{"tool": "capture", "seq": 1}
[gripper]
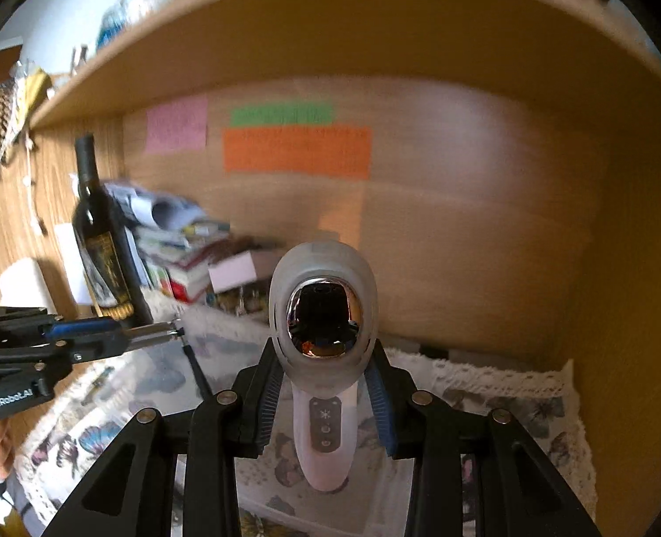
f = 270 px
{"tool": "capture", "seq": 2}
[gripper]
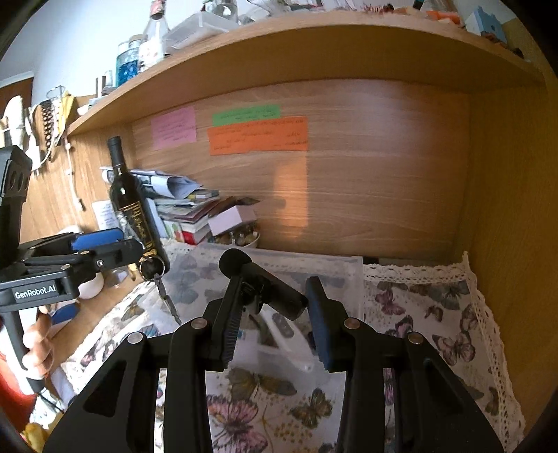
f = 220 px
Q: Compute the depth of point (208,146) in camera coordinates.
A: around 16.3 inches
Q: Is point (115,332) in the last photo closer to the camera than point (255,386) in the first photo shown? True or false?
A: false
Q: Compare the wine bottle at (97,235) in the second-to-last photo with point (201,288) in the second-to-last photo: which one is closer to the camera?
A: the wine bottle at (97,235) in the second-to-last photo
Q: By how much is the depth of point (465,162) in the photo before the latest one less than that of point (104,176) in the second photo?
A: 4.4 inches
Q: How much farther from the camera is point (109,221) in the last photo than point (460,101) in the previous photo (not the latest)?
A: 6.2 inches
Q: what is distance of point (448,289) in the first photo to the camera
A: around 12.9 inches
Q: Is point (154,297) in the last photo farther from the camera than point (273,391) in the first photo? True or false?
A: true
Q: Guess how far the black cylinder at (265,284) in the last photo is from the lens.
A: around 4.6 inches
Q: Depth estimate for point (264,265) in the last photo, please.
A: around 15.4 inches
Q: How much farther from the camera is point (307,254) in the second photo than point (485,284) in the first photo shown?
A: 3.0 inches
